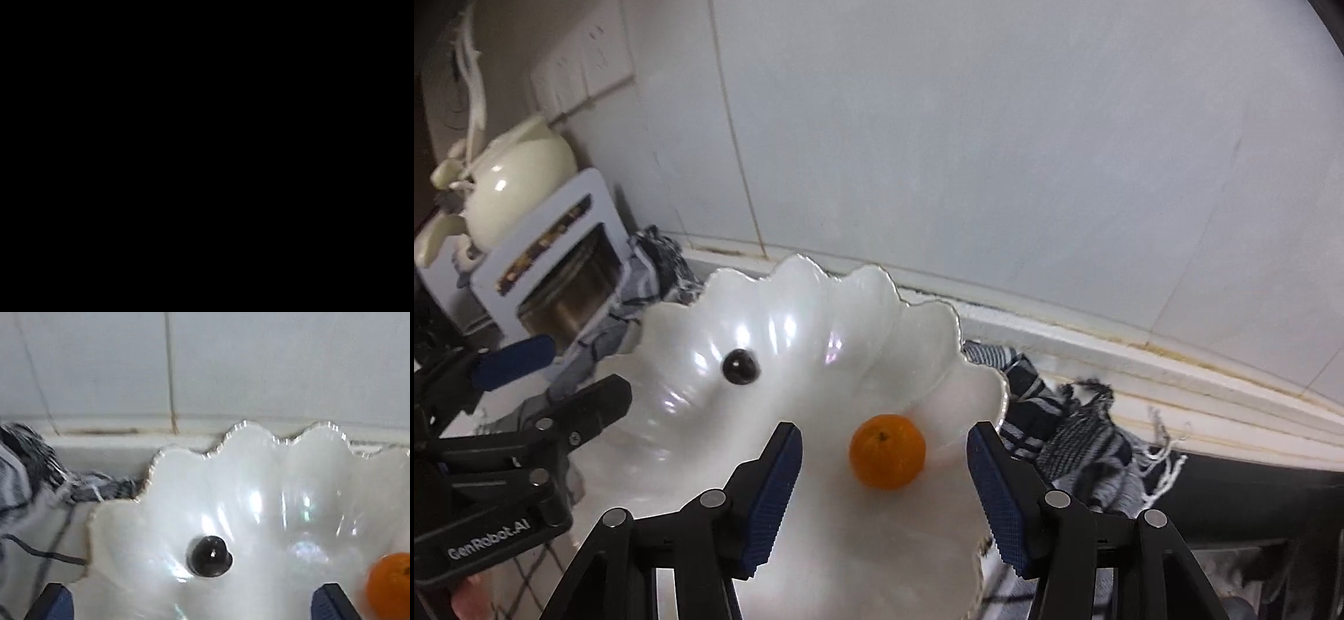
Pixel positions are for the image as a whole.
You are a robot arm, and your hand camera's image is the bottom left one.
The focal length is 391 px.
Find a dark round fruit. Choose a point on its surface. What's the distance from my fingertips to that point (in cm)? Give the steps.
Where the fingertips would meet: at (191, 587), depth ~ 13.1 cm
Dark round fruit: at (210, 557), depth ~ 25.4 cm
Ahead = object depth - fingertip depth = 25.4 - 13.1 = 12.3 cm
Right of the fingertips ~ 1.2 cm
Down from the fingertips ~ 1.2 cm
Distance = sqrt(ahead**2 + right**2 + down**2) = sqrt(12.3**2 + 1.2**2 + 1.2**2) = 12.4 cm
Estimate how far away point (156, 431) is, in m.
0.318
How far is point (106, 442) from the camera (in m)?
0.313
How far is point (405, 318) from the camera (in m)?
0.223
